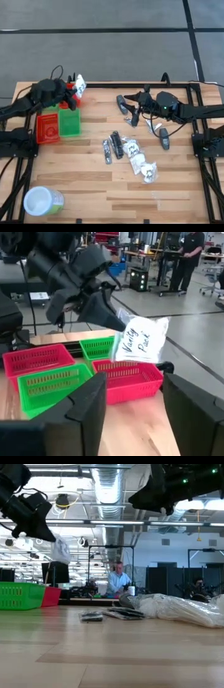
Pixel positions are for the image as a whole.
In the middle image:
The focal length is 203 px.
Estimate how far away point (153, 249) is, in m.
4.832
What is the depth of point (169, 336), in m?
3.035
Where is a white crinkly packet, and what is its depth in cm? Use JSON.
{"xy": [142, 339], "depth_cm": 34.2}
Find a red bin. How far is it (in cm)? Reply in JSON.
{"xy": [128, 378], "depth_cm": 54.3}
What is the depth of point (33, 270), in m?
0.350
